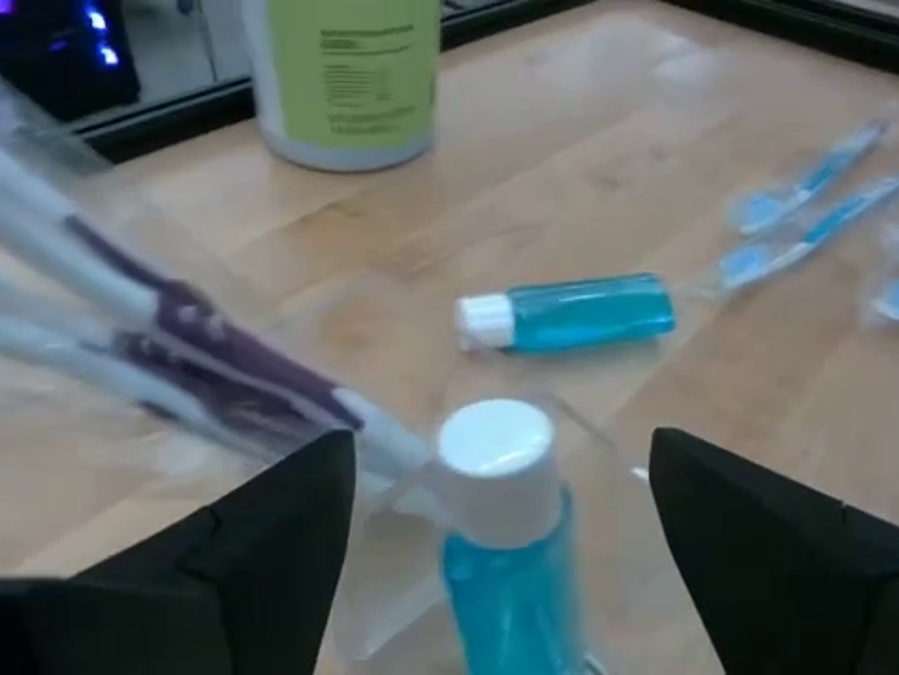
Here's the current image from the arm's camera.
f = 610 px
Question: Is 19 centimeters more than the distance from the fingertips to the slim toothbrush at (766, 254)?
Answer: no

